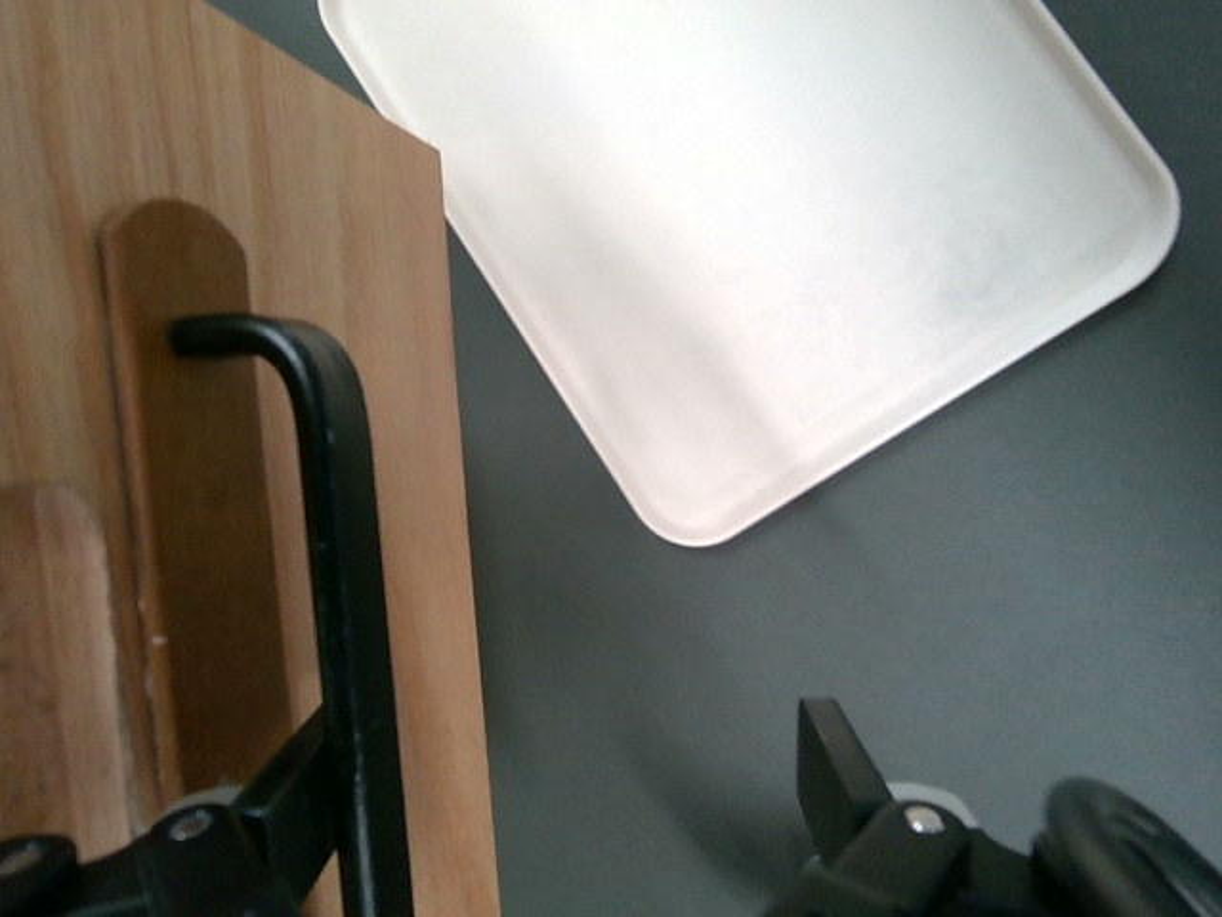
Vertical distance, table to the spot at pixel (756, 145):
0.0 centimeters
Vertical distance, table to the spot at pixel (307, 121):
22.1 centimeters
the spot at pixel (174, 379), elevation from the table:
26.9 centimeters
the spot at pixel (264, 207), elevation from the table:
23.8 centimeters
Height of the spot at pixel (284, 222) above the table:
23.3 centimeters
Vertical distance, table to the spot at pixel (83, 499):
28.5 centimeters
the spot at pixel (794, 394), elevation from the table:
0.0 centimeters
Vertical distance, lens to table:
37.1 centimeters
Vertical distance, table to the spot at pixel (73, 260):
28.1 centimeters
